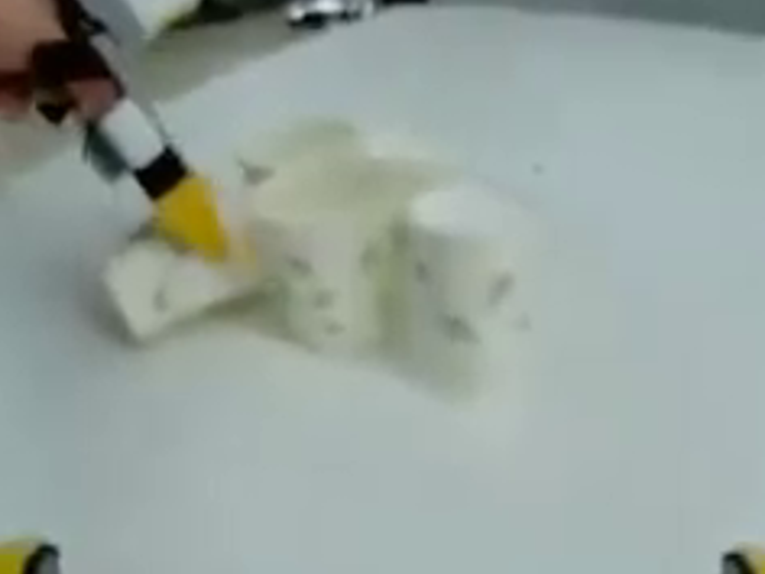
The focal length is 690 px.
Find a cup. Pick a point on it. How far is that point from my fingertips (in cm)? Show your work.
Where the fingertips would meet: at (436, 535), depth ≈ 12.8 cm
Cup: at (465, 316), depth ≈ 30.0 cm
Ahead = object depth - fingertip depth = 30.0 - 12.8 = 17.2 cm
Right of the fingertips ≈ 2.7 cm
Down from the fingertips ≈ -2.8 cm
Straight-line distance = sqrt(ahead^2 + right^2 + down^2) = sqrt(17.2^2 + 2.7^2 + (-2.8)^2) = 17.6 cm
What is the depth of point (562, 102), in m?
0.67
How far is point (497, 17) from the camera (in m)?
1.05
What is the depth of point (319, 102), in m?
0.74
